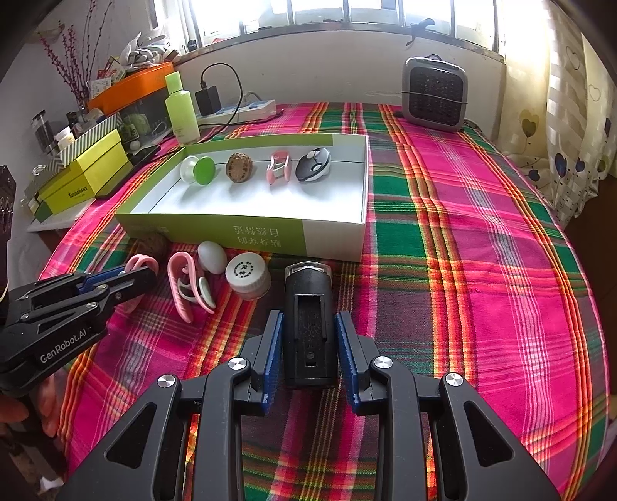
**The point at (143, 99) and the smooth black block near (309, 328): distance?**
About 69.0 cm

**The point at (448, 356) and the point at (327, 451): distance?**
About 8.5 cm

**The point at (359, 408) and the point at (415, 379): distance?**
About 2.4 cm

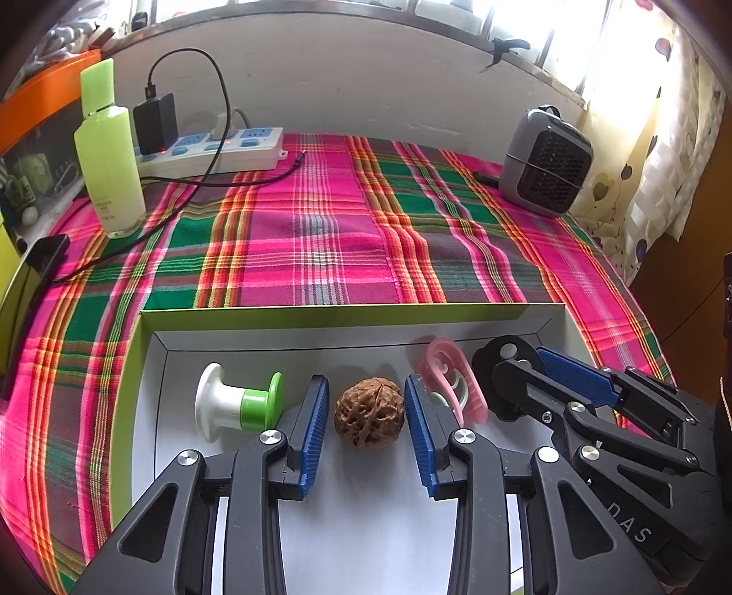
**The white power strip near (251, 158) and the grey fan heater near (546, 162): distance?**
About 33.0 cm

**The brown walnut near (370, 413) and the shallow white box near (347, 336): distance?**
About 4.6 cm

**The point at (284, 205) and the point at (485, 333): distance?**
About 18.2 cm

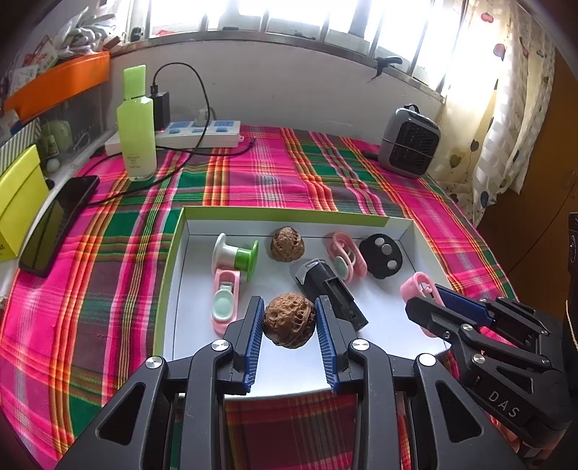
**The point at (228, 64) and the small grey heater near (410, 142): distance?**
About 42.5 cm

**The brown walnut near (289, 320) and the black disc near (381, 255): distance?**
About 13.6 cm

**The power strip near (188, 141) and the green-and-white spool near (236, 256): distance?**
About 25.7 cm

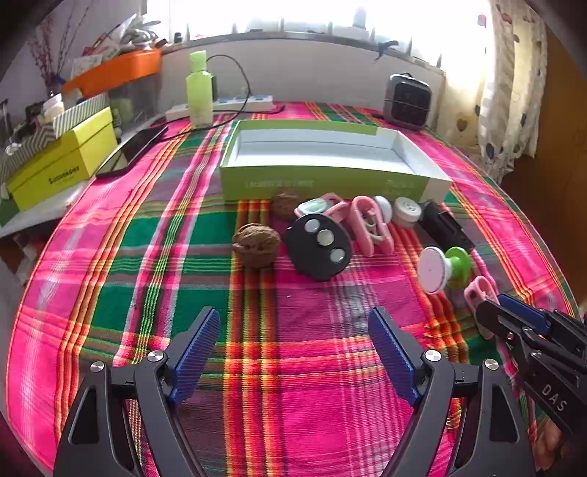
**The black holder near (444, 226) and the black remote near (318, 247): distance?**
About 12.4 cm

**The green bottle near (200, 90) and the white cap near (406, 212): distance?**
About 38.7 cm

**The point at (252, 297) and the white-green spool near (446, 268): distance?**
About 12.9 cm

